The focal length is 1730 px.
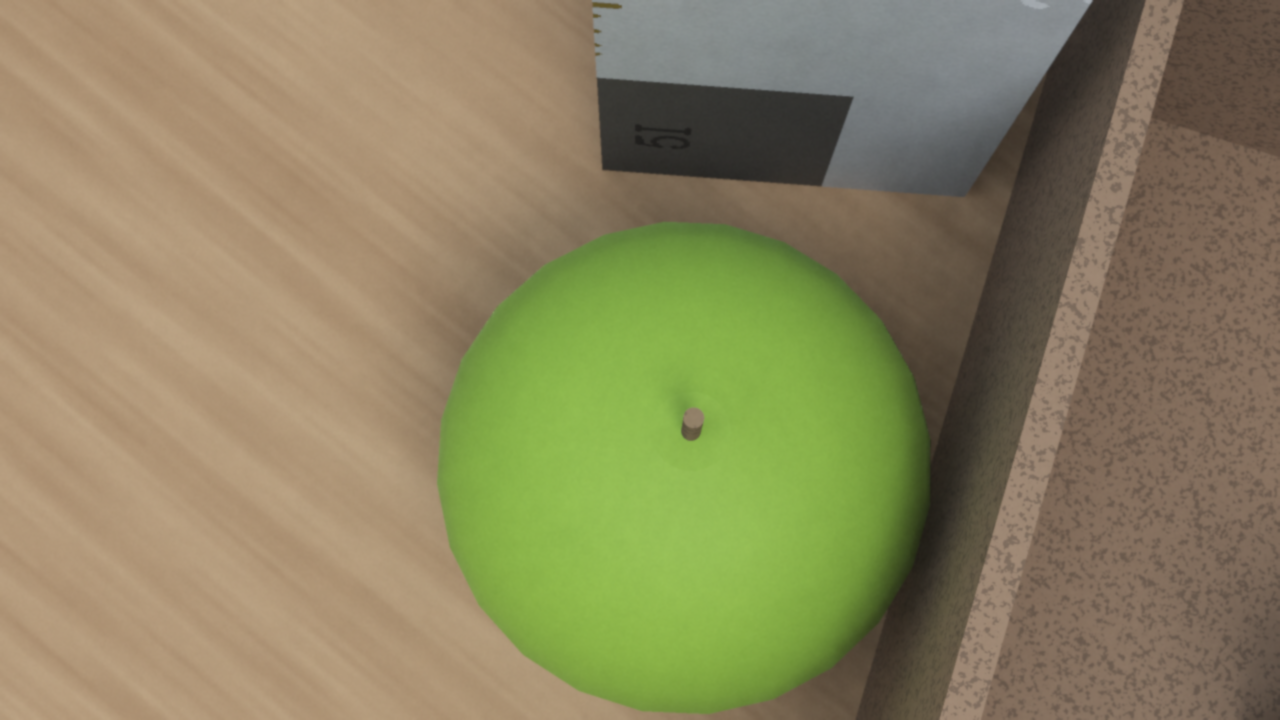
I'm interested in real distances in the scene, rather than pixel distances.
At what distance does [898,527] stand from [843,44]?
64 mm

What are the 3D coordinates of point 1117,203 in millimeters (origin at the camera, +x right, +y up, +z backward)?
(58, 19, -209)

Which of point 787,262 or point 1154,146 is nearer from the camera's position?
point 787,262

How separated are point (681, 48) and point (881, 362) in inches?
1.96

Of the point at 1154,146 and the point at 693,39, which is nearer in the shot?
the point at 693,39

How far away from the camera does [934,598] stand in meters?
0.23

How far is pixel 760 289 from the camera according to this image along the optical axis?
0.22 metres

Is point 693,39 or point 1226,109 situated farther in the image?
point 1226,109

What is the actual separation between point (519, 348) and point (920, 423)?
0.181 ft

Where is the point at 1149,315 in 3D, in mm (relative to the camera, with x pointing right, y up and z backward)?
(83, 7, -280)

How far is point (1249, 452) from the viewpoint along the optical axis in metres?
0.28

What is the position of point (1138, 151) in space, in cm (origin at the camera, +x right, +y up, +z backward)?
(6.1, 2.5, -21.1)

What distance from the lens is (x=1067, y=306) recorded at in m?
0.21

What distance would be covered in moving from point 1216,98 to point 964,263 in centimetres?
4.7

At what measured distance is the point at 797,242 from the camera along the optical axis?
286 mm

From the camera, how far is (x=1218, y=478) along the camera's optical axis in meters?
0.28

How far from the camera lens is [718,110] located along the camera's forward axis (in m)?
0.25

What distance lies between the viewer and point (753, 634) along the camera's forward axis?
0.720 feet

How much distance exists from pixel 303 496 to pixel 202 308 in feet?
0.12

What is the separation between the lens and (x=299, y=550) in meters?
0.28

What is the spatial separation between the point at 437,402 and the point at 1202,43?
0.427 ft
